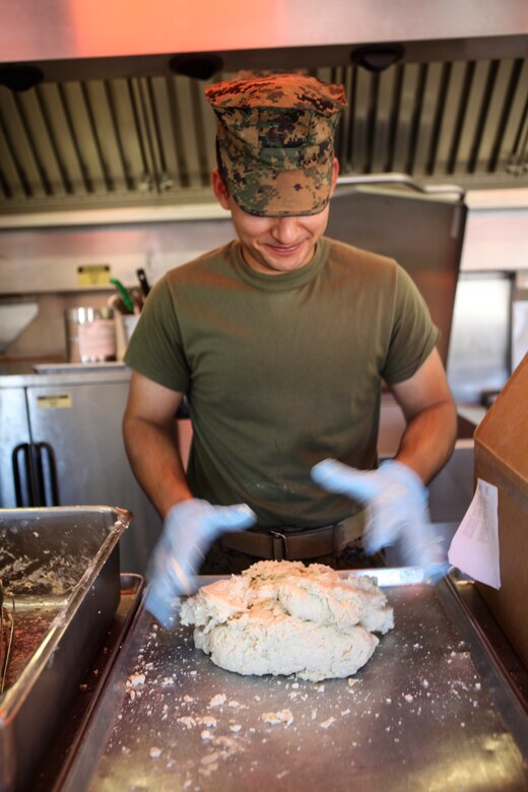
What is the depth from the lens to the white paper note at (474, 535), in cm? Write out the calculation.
Edges: (477, 479), (481, 583)
True size across the line of sight ≈ 15.6 cm
Apparent size = √((481 - 477)² + (583 - 479)²) = 104 px
Focal length ≈ 680 px
Distance from the camera = focal length × true size / apparent size = 680 × 15.6 / 104 = 102.0 cm
